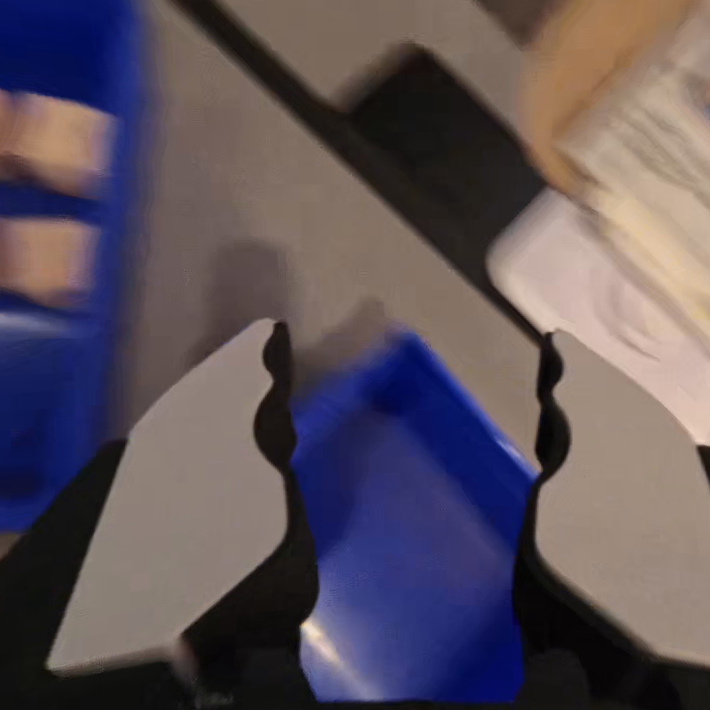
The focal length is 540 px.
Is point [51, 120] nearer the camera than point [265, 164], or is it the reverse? Point [51, 120]
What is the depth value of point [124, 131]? About 0.287 metres
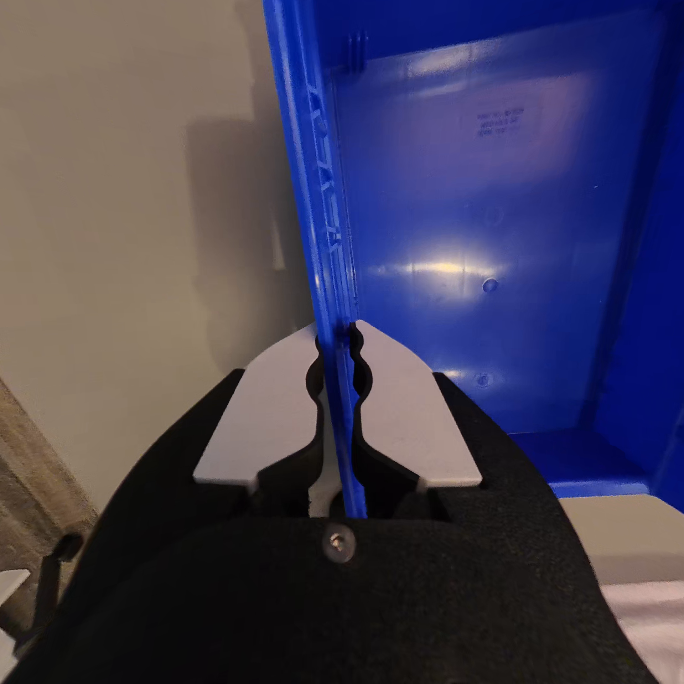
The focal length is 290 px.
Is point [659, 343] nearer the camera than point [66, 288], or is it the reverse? Point [659, 343]
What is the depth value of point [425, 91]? About 0.158 metres
